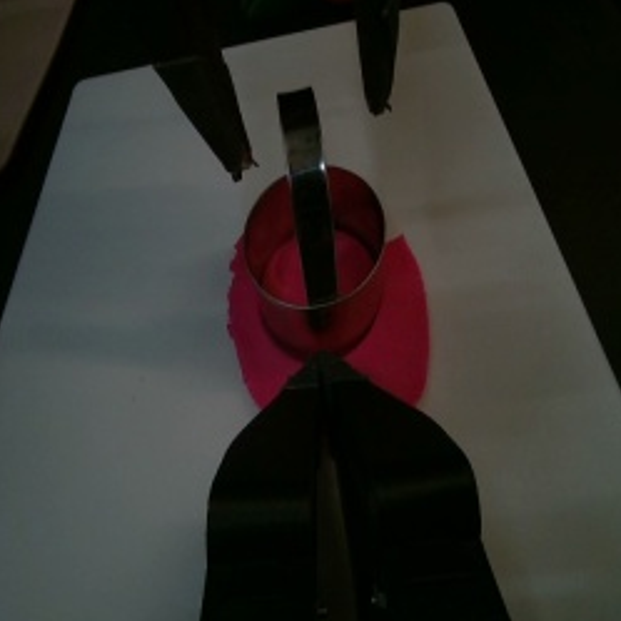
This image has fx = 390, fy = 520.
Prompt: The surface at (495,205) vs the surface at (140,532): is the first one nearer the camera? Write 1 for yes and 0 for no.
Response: 0

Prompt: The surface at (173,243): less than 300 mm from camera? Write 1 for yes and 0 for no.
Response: 1

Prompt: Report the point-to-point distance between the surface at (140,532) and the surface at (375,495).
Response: 113 mm

